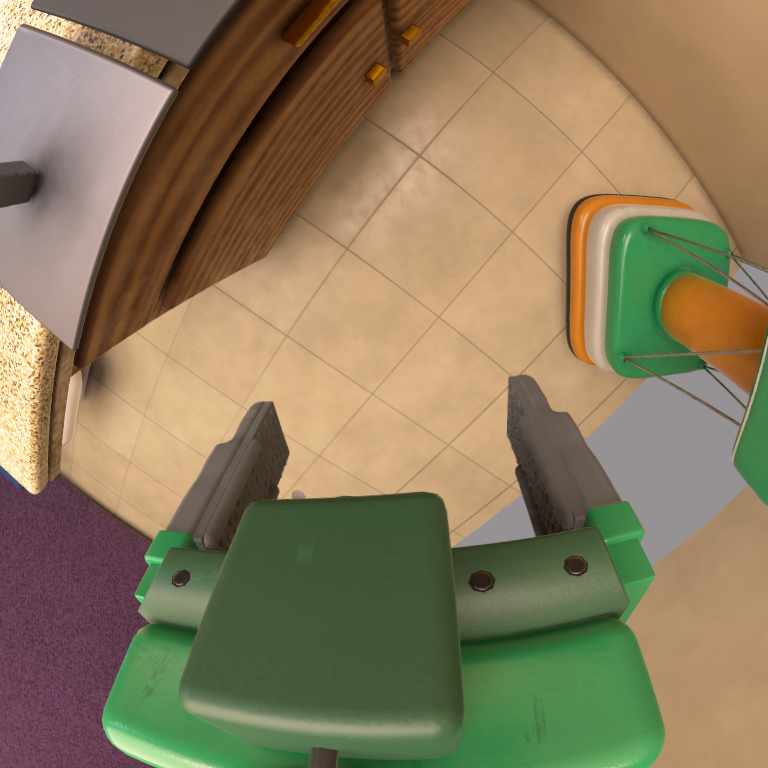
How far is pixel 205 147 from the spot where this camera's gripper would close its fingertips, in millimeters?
360

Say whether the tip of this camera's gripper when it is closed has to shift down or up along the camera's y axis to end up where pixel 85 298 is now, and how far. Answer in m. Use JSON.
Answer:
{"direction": "up", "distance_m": 0.061}

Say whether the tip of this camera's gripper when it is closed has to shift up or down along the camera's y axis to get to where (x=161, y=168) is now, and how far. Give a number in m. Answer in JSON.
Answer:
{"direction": "up", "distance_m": 0.212}

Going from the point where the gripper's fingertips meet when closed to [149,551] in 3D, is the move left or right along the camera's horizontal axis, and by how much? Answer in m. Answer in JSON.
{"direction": "left", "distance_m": 0.066}

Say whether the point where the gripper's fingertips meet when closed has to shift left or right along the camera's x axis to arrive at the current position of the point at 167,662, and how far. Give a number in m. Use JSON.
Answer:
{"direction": "left", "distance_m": 0.042}

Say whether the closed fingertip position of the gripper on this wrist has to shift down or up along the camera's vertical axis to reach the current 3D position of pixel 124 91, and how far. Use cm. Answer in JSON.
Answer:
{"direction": "up", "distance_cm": 15.0}

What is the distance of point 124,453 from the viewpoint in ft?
4.782

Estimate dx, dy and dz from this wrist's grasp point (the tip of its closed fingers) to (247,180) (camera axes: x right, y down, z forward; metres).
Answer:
(-0.205, -0.314, 0.336)

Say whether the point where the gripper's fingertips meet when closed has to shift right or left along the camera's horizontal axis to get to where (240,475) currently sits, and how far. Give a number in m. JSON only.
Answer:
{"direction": "left", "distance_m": 0.049}

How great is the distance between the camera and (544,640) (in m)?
0.048

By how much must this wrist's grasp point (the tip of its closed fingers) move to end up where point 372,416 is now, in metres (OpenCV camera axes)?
(-0.042, 0.094, 1.131)

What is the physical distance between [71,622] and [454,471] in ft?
6.081

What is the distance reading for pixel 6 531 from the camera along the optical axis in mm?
1128

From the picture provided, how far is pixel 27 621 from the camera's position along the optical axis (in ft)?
3.083

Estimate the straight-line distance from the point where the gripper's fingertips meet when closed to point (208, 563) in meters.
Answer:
0.099

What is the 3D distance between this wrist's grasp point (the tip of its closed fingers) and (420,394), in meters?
1.089

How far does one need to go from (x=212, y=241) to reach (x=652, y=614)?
8.202ft

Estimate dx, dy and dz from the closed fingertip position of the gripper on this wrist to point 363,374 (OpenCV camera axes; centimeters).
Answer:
(-6.8, -4.4, 106.0)

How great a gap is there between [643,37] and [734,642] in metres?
2.356

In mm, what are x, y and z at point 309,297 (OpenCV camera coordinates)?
(-219, -255, 1107)
